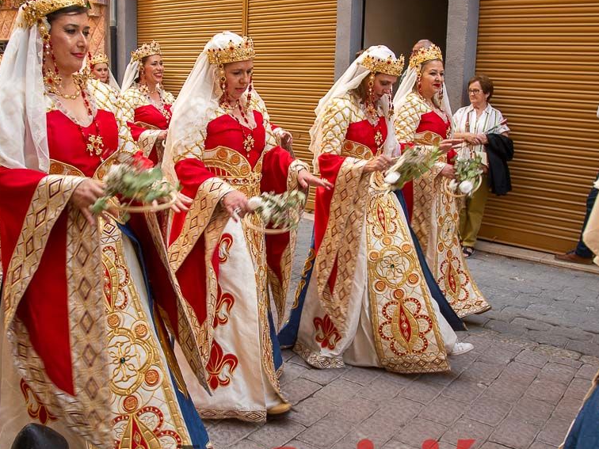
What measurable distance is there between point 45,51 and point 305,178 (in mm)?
1694

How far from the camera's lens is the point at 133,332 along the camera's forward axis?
2773mm

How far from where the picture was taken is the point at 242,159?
388 cm

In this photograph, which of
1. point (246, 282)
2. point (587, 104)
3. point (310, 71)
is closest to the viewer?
point (246, 282)

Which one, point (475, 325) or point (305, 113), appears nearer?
point (475, 325)

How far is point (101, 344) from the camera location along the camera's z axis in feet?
8.38

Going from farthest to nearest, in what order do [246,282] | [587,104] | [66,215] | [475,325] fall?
[587,104], [475,325], [246,282], [66,215]

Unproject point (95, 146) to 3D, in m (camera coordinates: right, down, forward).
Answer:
(-0.90, -0.34, 2.88)

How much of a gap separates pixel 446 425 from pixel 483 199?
14.3 feet

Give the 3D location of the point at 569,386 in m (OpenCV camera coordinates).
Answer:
(1.73, 1.04, 4.43)

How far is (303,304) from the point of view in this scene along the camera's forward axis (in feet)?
15.7

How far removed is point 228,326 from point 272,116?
6.63 metres

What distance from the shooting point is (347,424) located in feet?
12.6

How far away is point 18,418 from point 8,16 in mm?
12021

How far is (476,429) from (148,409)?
1948 mm

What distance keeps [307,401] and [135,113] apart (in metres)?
4.00

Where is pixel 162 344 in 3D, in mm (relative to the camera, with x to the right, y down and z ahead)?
(-605, 528, 2910)

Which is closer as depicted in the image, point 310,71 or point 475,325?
point 475,325

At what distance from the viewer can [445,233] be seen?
18.2 ft

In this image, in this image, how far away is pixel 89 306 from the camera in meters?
2.55

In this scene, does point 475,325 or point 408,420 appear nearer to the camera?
point 408,420

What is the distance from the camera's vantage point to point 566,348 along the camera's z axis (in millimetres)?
5107

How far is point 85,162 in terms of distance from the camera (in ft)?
9.37
